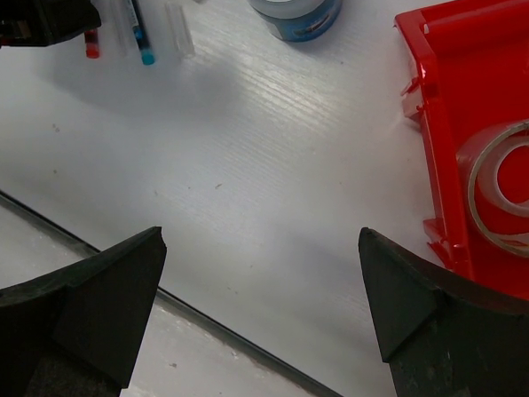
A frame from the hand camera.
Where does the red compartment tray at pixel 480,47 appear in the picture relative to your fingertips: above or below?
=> In the picture, the red compartment tray at pixel 480,47 is above the fingertips.
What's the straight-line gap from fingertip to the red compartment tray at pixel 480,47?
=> The straight-line distance between the gripper tips and the red compartment tray is 20.3 centimeters.
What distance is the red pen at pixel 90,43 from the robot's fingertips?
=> The gap between the jaw tips and the red pen at pixel 90,43 is about 25.3 centimeters.
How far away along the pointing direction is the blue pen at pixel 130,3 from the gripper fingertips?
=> The approach-axis offset between the TCP and the blue pen at pixel 130,3 is 21.3 centimeters.
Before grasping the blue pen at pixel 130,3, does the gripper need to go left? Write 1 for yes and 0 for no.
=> 1
